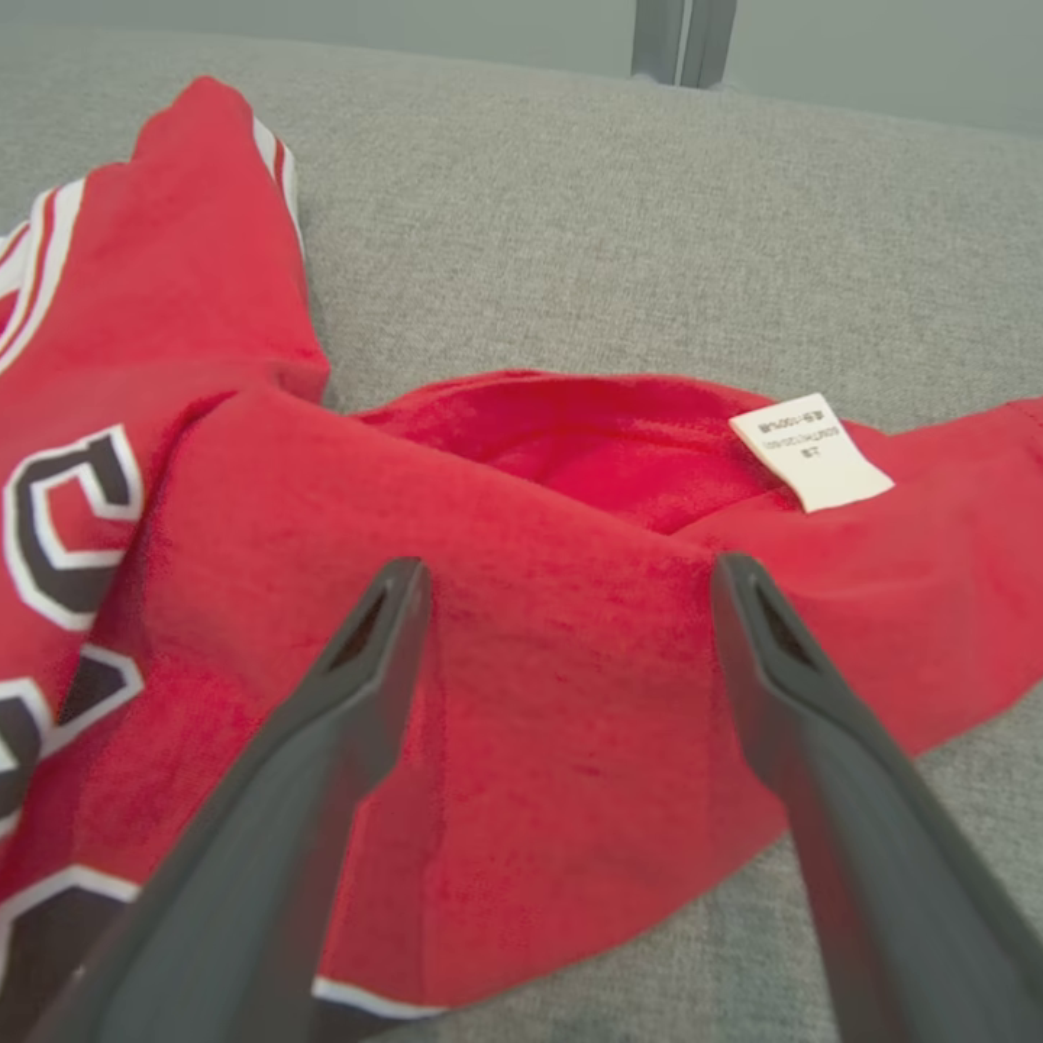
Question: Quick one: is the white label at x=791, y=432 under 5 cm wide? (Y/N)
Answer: Y

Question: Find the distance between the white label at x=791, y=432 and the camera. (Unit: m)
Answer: 0.167 m

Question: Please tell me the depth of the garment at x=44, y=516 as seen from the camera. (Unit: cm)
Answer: 10.9 cm

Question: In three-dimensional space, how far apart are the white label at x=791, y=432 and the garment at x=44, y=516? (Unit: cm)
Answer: 14.8 cm

